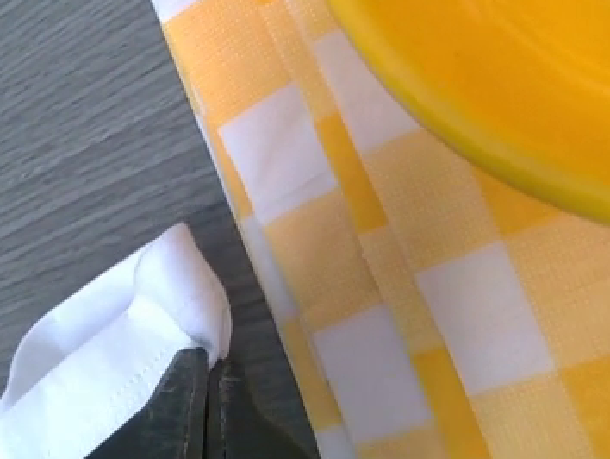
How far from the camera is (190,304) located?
0.147m

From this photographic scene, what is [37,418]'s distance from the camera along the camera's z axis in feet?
0.539

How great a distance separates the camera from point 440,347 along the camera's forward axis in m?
0.134

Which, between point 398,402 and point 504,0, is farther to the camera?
point 398,402

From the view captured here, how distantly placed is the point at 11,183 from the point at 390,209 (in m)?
0.108

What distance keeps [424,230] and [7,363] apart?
0.126m

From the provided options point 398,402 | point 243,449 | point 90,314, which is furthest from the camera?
point 90,314

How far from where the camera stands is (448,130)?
8.2 cm

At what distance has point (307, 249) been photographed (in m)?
0.145

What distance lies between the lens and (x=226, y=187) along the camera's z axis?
156mm

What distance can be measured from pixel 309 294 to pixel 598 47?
0.069 metres

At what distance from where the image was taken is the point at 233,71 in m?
0.148

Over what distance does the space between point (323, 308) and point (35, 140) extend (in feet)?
0.306

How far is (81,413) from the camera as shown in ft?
0.519

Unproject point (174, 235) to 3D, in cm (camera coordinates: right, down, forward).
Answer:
(-3.0, 0.1, 15.3)

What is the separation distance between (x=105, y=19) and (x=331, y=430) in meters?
0.113

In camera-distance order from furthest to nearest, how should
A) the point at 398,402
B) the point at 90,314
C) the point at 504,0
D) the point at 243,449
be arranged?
the point at 90,314 > the point at 398,402 > the point at 504,0 > the point at 243,449

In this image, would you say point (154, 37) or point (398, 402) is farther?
point (154, 37)

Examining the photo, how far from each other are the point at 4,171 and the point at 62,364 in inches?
2.31

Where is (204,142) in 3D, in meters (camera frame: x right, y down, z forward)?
(-0.024, -0.020, 0.161)

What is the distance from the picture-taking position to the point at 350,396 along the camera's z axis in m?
0.142

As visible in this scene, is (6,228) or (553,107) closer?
(553,107)

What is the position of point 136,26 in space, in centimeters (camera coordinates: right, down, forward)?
(-4.1, -4.9, 16.6)
